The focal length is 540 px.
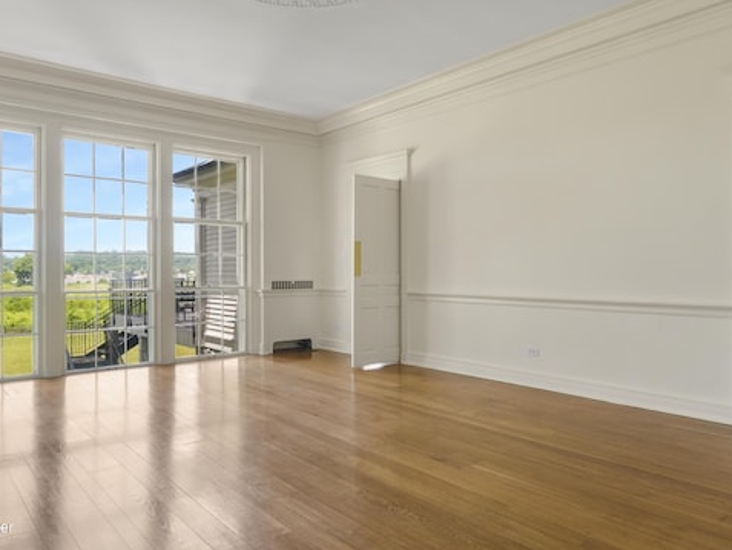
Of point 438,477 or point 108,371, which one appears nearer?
point 438,477

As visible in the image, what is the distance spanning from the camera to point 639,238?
457cm

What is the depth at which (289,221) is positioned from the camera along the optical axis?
7752 millimetres

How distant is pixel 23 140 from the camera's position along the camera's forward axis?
5.82 meters

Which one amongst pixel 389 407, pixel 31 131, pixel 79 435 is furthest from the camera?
pixel 31 131

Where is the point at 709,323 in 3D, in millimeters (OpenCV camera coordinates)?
(2634, 371, 4152)

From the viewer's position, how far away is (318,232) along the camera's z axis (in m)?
8.01

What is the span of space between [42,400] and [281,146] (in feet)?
14.7

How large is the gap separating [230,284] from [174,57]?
3.13 m

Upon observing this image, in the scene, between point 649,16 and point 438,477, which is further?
point 649,16

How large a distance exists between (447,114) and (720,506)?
4679 mm

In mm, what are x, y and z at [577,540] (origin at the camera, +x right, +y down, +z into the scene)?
(891, 1115, 2274)

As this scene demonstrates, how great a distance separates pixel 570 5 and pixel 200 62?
351cm

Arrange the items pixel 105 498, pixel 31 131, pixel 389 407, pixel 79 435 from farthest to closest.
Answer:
pixel 31 131, pixel 389 407, pixel 79 435, pixel 105 498

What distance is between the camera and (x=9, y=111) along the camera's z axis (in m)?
5.59

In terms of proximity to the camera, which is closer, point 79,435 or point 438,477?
point 438,477

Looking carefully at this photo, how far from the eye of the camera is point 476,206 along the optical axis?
587 cm

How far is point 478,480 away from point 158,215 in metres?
5.21

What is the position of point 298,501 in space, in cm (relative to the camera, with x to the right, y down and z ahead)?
(-34, 112, 266)

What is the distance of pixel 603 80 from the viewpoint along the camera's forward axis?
4790 mm

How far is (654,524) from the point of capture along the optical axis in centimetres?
242

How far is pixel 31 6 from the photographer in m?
4.30

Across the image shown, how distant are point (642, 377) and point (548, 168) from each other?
2084mm
